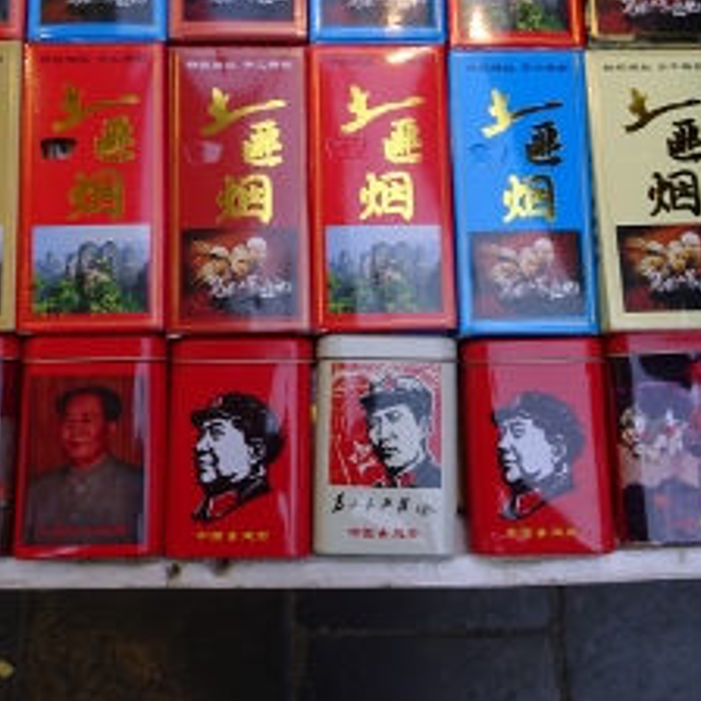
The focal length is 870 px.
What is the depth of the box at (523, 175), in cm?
41.1
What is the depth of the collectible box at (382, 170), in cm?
40.9
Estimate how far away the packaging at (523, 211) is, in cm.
41.1
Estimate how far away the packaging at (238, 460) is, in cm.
39.2
